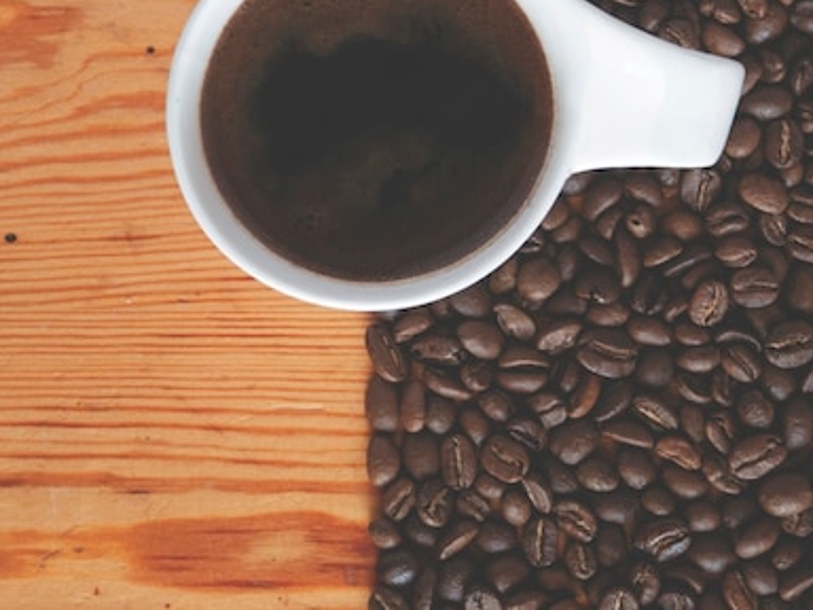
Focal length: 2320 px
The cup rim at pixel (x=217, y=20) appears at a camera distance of 47.5 centimetres.
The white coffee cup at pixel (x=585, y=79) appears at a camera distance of 47.4 centimetres.
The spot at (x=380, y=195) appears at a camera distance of 48.4 centimetres.
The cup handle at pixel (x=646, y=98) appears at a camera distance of 47.4 centimetres.
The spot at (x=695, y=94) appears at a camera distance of 47.3 centimetres.
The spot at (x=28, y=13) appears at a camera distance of 53.6 centimetres.
